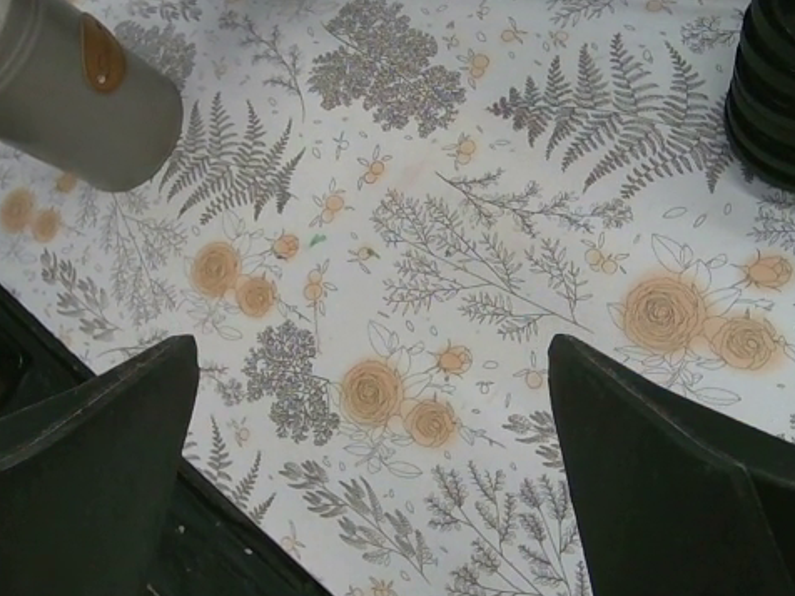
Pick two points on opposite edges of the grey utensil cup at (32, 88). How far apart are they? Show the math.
True span ≈ 9.8 cm
Edge pixels: (5, 143), (73, 7)
Span in the image = sqrt((73 - 5)^2 + (143 - 7)^2) = 152 px
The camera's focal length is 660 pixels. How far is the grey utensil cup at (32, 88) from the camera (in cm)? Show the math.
Distance = focal length * true span / span in the image = 660 * 9.8 / 152 = 42.6 cm
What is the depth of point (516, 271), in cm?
38.4
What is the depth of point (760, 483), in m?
0.068
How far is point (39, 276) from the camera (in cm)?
52.1
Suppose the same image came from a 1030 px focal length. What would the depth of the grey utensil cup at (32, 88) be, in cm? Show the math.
Distance = focal length * true span / span in the image = 1030 * 9.8 / 152 = 66.4 cm
